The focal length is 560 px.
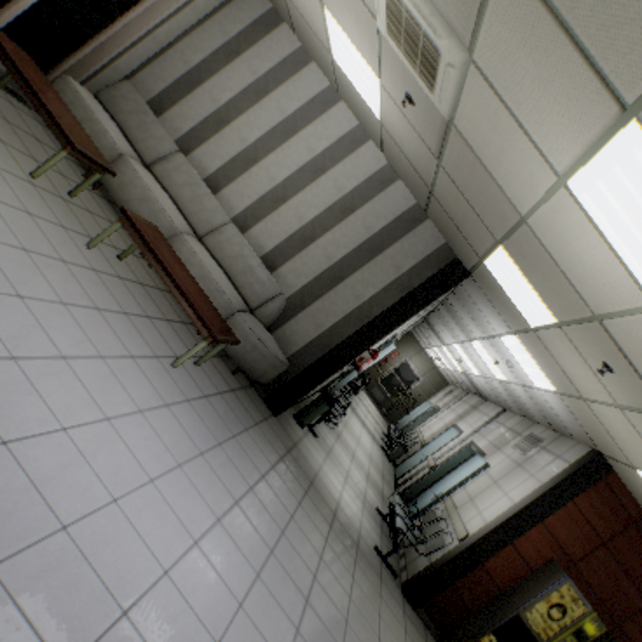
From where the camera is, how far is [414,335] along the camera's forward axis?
987 inches

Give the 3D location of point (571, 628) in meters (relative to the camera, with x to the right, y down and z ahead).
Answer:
(3.05, 3.75, 6.32)

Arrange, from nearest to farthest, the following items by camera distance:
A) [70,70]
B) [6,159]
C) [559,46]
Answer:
[559,46], [6,159], [70,70]

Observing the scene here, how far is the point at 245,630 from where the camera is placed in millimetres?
3423

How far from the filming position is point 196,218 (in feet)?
25.4

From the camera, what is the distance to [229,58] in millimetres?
8066

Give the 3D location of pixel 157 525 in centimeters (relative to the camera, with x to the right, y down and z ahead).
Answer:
(-98, 125, 340)

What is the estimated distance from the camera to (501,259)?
18.8 ft

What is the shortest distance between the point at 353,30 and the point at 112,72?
403cm

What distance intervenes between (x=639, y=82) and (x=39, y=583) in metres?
3.30

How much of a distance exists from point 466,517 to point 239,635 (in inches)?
228

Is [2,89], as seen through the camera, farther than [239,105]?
No

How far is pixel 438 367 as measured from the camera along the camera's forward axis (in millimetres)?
24202

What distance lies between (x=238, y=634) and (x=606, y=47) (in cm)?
367

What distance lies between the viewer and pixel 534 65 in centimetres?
302

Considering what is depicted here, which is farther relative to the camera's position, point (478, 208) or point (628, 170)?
point (478, 208)

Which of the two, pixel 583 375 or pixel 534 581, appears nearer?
pixel 583 375

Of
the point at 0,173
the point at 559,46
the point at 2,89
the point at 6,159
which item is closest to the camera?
the point at 559,46

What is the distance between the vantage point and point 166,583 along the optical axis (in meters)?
3.08

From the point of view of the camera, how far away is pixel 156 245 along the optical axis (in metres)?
5.75

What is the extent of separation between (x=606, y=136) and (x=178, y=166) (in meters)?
6.18

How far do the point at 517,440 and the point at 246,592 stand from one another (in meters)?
7.69

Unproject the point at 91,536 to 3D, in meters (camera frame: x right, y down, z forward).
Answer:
(-1.14, 1.09, 2.84)
